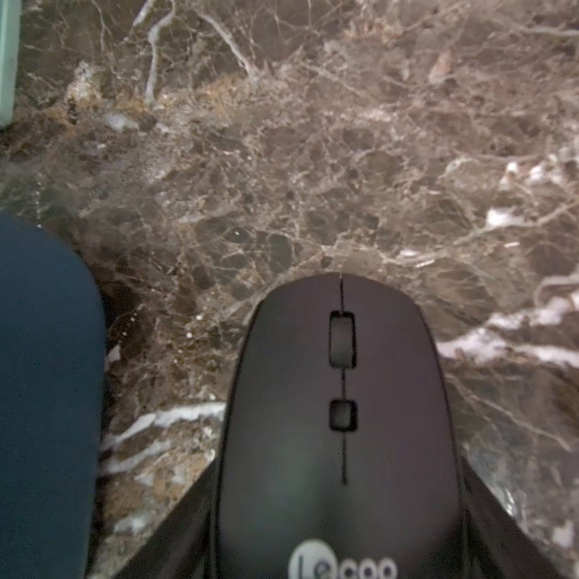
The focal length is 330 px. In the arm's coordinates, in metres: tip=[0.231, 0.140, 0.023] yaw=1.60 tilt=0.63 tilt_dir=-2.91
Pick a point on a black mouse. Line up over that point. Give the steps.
Black mouse: at (339, 487)
Going straight down, the gripper lands at: (333, 475)
Error right in the image: about 0.005 m
Error up in the image: about 0.009 m (as if seen from straight overhead; perspective puts the point's pixel below the landing spot)
Image right, in the arm's axes = (cos(yaw), sin(yaw)) = (cos(1.60), sin(1.60)) = (-0.029, 1.000)
Image up, in the arm's axes = (-sin(yaw), cos(yaw)) = (-1.000, -0.029)
Move = error right * image right + error up * image up = 0.005 * (-0.029, 1.000) + 0.009 * (-1.000, -0.029) = (-0.009, 0.005) m
New position = tip + move = (0.231, 0.140) + (-0.009, 0.005) = (0.222, 0.145) m
Length of the move = sqrt((-0.009)^2 + 0.005^2) = 0.010 m
Already lined up (within 0.02 m)? 0.010 < 0.02, so yes
